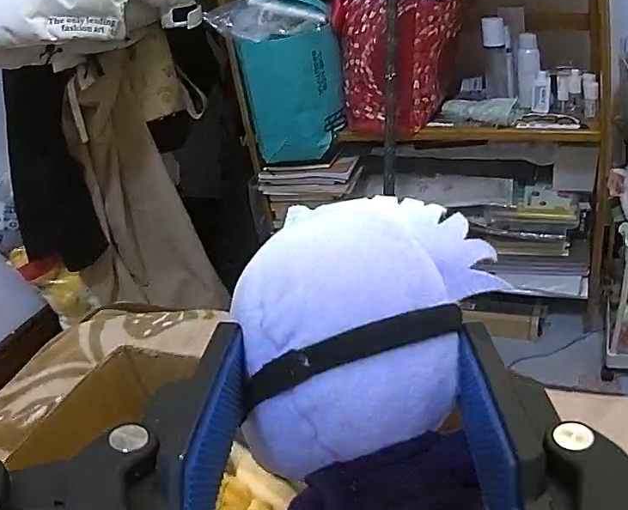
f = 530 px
I need to know which is nearer the camera, point x=195, y=125 or point x=624, y=282.
point x=624, y=282
What distance is point x=624, y=212 from the camera at (centimetres)? Digits only.
75.2
What's the distance to point x=118, y=177 from the camera position (centimetres)? Digits only.
106.0
distance from point x=195, y=125 to point x=524, y=391 (centimetres)? Digits only.
112.9
I'd like the distance from the camera to point x=578, y=337. (in centimetres) Digits only.
98.0
Say the depth of point x=524, y=391. (in centimetres) Digits only.
8.8
Does point x=376, y=508 sit beyond the 7 cm mark from the camera? Return a boolean.
True
